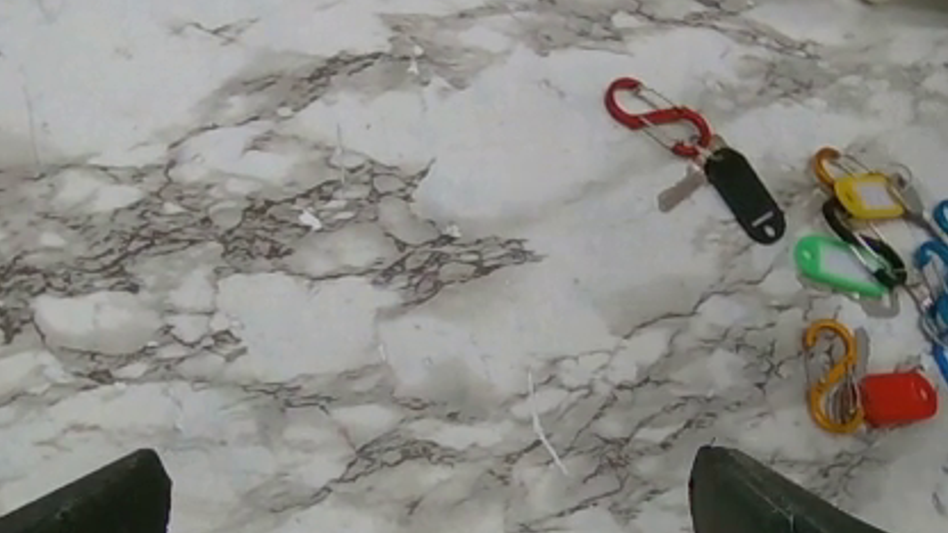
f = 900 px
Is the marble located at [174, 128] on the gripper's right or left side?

That's left.

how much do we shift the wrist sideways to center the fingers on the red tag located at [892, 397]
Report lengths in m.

0.186 metres right.

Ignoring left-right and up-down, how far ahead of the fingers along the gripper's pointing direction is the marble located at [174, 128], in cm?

About 19.6 centimetres along the axis.

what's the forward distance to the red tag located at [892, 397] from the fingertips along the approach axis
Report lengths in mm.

146 millimetres from the fingertips.

